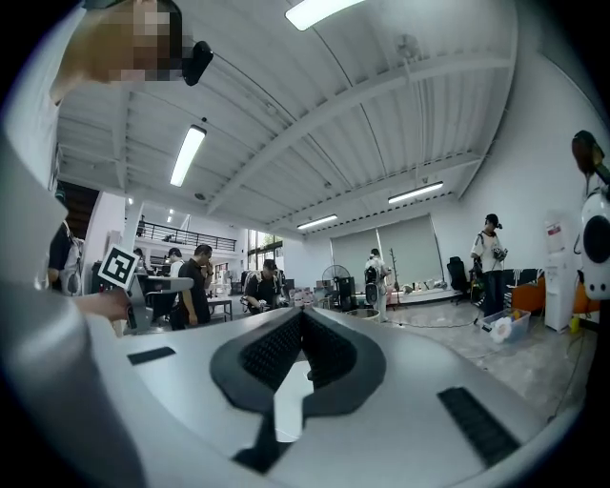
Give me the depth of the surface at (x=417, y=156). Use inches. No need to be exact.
about 76 in
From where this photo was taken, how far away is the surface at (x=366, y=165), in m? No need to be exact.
about 2.21 m
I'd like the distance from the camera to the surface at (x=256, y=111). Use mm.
about 1248 mm
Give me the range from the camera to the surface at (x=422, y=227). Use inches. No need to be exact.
about 144 in
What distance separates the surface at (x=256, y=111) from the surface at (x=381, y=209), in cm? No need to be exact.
about 402 cm
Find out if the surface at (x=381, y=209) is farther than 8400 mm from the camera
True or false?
false
